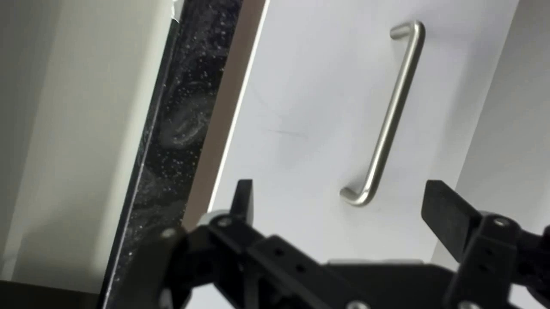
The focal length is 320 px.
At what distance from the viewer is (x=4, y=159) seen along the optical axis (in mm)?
751

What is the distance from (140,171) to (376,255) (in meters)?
0.179

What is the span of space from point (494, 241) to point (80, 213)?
2.980 ft

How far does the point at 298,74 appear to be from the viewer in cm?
18.8

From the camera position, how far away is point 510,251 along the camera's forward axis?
92mm

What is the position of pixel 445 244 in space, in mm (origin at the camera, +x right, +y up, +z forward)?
(73, -39, 137)

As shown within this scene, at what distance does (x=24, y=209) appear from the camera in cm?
77.8

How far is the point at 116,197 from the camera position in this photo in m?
0.804

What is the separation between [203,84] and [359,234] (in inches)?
6.01

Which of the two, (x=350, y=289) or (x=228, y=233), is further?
(x=228, y=233)

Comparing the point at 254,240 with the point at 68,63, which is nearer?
the point at 254,240

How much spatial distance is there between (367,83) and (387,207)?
0.277ft

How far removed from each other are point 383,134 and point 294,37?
7.6 centimetres

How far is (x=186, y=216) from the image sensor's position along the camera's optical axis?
24.7 centimetres

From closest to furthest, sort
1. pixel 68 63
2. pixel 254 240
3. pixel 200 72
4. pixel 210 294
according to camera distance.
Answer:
pixel 254 240, pixel 210 294, pixel 200 72, pixel 68 63

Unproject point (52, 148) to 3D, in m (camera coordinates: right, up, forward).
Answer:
(-0.543, 0.017, 0.760)

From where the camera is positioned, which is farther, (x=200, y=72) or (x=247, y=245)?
(x=200, y=72)

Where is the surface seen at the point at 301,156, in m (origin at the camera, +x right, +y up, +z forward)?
(0.015, -0.001, 0.196)

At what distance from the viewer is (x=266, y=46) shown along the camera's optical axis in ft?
0.594

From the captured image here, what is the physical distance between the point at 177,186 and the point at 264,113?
0.098m

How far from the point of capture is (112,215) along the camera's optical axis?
0.809m

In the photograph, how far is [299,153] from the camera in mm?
196

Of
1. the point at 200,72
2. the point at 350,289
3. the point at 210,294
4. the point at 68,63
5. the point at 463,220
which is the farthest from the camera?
the point at 68,63
